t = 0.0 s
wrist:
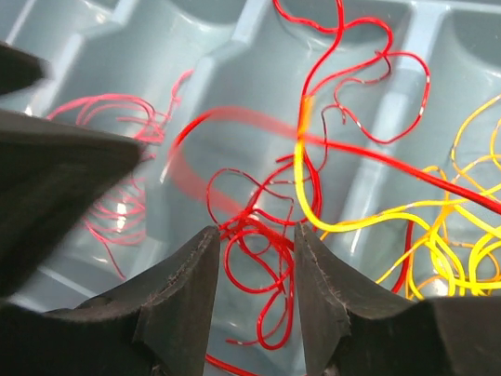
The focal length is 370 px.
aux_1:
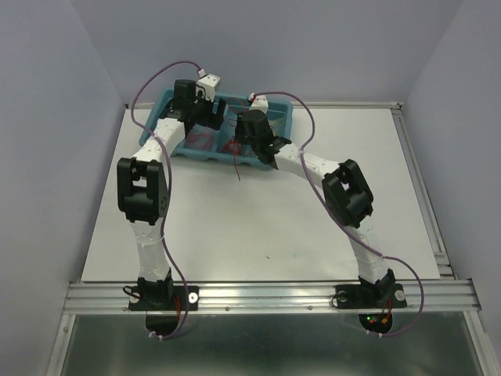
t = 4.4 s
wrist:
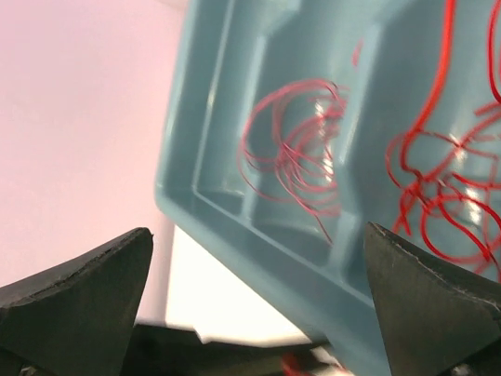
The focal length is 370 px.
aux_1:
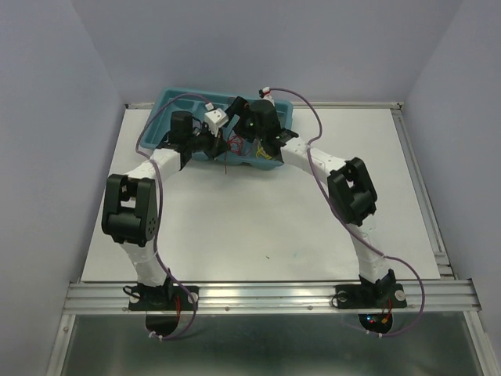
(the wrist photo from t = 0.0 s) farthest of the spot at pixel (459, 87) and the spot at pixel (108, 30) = spot at pixel (108, 30)
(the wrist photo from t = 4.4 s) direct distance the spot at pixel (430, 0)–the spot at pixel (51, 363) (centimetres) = 26.5
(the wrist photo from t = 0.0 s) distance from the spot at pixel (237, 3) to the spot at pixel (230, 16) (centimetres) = 1.8
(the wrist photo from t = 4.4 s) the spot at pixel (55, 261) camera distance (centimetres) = 52.4
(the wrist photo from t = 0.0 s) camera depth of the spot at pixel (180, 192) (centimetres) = 23.7
